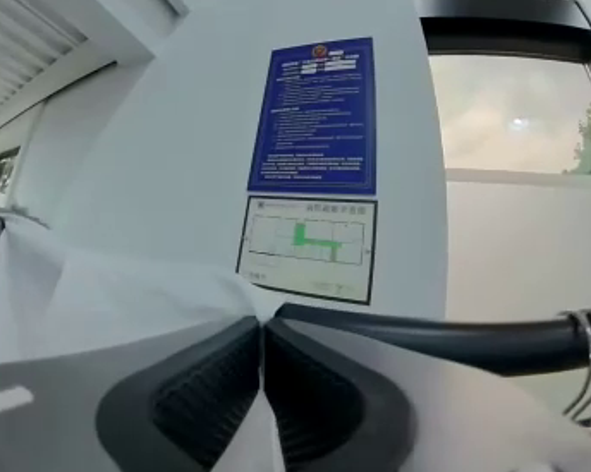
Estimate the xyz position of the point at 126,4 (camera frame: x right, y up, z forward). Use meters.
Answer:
(-0.667, 0.897, 0.649)

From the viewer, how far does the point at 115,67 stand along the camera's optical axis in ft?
3.159

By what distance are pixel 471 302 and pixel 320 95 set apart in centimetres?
74.0

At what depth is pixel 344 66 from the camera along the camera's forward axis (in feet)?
1.896

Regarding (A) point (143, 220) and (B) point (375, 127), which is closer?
(B) point (375, 127)

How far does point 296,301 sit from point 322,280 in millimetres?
69

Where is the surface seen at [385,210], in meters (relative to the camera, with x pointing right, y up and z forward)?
(0.183, 0.049, 0.515)

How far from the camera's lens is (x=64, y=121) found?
1059 millimetres

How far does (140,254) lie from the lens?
2.301 feet

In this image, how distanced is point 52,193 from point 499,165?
193.2cm

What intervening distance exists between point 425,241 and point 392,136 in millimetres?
234

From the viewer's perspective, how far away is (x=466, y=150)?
0.815 m

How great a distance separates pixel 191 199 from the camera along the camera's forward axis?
2.181ft

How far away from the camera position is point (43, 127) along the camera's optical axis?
1164mm

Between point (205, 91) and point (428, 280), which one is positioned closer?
point (428, 280)

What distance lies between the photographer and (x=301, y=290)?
54.4 centimetres

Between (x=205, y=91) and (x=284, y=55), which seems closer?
(x=284, y=55)
